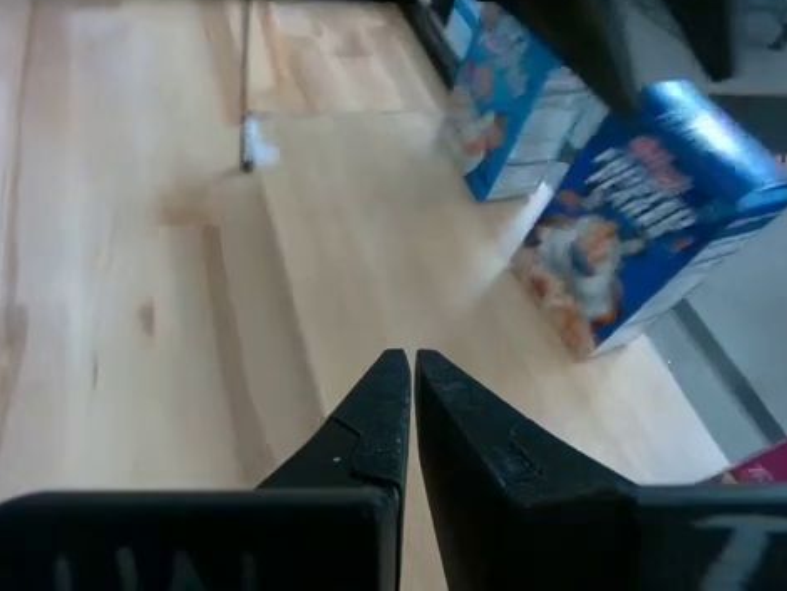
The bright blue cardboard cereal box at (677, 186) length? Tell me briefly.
About 131 mm, I think.
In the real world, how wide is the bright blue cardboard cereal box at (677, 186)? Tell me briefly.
Just about 79 mm.
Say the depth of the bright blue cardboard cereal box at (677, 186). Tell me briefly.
224 mm from the camera.
